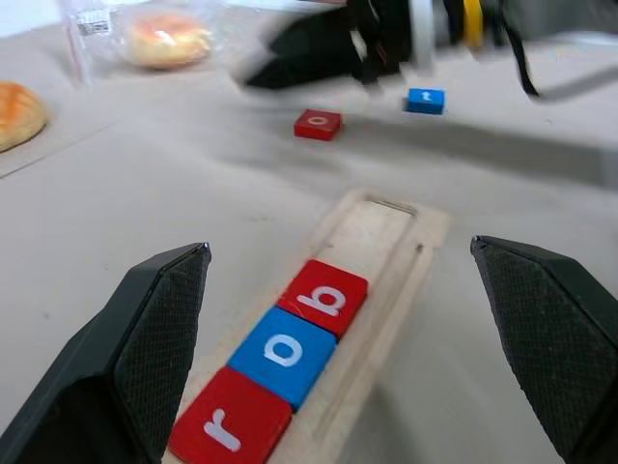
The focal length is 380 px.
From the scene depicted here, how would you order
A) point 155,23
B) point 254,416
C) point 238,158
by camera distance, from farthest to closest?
point 155,23 → point 238,158 → point 254,416

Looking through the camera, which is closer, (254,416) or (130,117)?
(254,416)

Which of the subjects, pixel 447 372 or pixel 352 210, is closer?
pixel 447 372

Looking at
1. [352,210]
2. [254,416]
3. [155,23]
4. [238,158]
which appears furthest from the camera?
[155,23]

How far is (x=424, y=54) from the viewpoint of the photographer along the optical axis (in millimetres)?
222

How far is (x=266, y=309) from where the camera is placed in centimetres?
17.0

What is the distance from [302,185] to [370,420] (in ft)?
0.49

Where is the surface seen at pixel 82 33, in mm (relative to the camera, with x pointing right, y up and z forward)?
(-218, 193, 354)

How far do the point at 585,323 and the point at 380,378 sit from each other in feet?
0.32

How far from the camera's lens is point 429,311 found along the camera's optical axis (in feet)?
0.56

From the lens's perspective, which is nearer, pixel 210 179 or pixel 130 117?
pixel 210 179

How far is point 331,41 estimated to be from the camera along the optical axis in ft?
0.75

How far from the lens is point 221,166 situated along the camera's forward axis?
0.26 metres

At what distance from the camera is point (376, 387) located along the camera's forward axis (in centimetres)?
14.6

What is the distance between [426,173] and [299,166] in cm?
8.5

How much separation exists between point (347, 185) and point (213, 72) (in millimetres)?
258

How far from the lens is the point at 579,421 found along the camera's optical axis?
2.52 inches

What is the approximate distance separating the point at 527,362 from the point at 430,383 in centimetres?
7.4

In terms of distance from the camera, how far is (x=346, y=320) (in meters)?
0.15

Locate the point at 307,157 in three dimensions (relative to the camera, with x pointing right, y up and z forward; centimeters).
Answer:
(-0.3, 5.6, 26.9)

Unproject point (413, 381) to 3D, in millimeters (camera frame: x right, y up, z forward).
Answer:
(39, -56, 147)

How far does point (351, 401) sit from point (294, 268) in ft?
0.23

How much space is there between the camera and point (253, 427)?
0.12 meters
